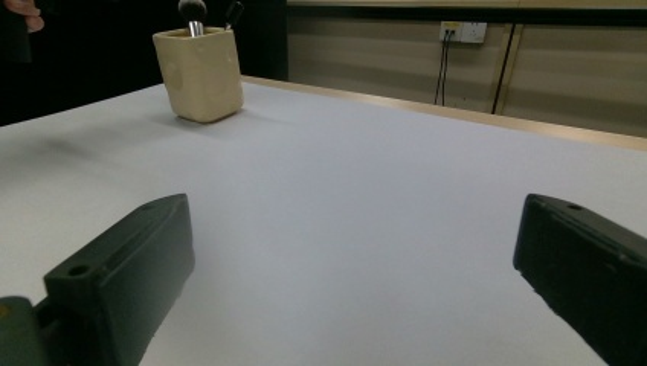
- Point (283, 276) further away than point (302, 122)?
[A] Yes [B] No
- B
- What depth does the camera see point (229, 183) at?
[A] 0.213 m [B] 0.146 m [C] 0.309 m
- C
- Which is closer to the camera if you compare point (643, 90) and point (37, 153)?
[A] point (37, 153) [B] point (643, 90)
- A
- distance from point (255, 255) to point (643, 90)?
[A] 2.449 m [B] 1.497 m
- B
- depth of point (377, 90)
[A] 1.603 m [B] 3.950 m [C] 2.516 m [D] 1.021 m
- A
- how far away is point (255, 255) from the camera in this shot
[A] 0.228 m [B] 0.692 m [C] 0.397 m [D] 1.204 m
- A
